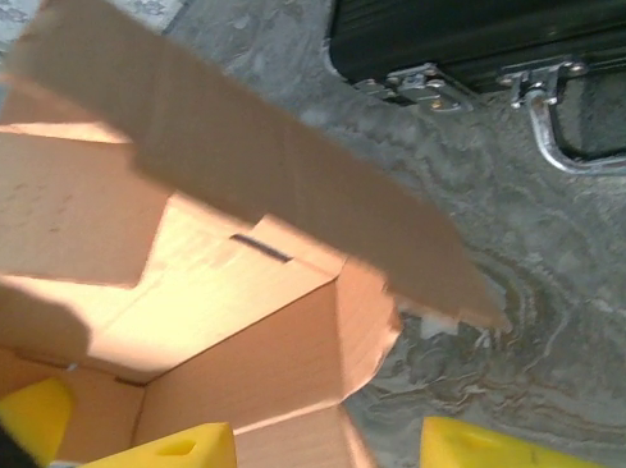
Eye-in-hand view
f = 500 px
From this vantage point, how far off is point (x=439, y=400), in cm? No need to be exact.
Depth: 23 centimetres.
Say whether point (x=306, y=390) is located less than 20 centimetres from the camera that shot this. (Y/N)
Y
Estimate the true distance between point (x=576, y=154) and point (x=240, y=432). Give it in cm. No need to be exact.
Straight line: 17 centimetres.
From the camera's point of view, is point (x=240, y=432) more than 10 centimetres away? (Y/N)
Y
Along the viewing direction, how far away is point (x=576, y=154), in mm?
Roughly 197 millimetres.
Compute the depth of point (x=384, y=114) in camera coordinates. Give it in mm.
That's 299 millimetres.
